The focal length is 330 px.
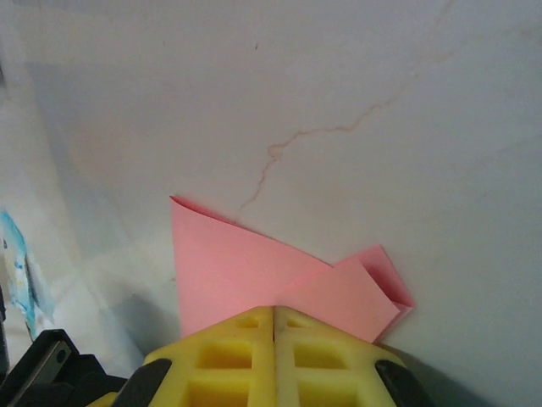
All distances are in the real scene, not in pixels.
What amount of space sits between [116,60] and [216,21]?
60mm

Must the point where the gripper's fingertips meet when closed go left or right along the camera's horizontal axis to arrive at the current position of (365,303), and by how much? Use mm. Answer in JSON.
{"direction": "right", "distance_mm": 19}

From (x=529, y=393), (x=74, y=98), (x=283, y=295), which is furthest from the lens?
(x=74, y=98)

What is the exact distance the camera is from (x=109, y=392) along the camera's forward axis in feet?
0.47

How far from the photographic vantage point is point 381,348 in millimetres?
68

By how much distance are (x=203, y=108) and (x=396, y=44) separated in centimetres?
5.6

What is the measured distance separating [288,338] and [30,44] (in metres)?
0.22

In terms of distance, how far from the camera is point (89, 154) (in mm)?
166

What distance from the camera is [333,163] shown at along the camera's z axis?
69 mm

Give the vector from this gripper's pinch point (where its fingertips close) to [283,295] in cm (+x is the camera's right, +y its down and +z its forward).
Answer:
(0.2, -0.9, -0.4)

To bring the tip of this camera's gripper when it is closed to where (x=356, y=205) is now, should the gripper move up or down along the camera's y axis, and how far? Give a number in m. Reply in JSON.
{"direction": "up", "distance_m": 0.033}

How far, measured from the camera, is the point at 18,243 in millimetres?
412

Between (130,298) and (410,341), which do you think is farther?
(130,298)

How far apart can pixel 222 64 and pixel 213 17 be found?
0.01 meters

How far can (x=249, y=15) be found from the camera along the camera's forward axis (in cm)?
7.4

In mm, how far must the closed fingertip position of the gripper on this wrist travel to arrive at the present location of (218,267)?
26

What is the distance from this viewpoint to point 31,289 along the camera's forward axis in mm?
451

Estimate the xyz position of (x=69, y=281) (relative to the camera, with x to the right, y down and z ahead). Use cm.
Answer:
(-16.9, 6.6, 27.9)

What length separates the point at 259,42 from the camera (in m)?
0.07

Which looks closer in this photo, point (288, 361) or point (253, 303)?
point (288, 361)

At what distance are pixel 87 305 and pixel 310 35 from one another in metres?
0.27

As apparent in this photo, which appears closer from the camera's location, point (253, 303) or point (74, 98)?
point (253, 303)

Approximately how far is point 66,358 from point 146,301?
0.06 metres

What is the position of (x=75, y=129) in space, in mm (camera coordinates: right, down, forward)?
(-100, -38, 171)

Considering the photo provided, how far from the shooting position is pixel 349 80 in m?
0.06

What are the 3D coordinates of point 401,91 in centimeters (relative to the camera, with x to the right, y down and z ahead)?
(2.2, -1.9, 5.6)

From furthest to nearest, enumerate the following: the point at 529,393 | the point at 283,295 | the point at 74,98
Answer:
the point at 74,98 → the point at 283,295 → the point at 529,393
